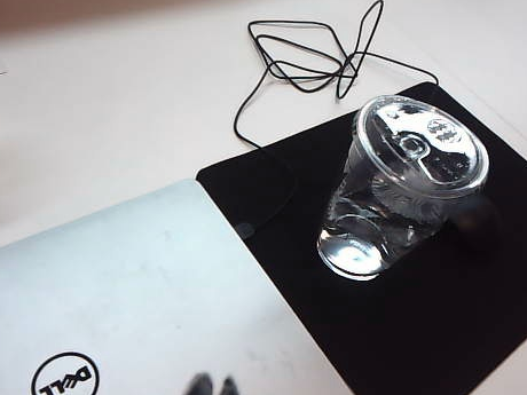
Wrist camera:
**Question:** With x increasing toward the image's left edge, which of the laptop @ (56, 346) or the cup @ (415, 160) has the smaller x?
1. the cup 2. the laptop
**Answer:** 1.

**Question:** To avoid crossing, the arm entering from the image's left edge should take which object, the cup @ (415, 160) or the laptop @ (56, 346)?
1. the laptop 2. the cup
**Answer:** 1.

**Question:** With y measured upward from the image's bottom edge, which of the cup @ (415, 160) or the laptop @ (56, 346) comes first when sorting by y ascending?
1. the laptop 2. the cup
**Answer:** 1.

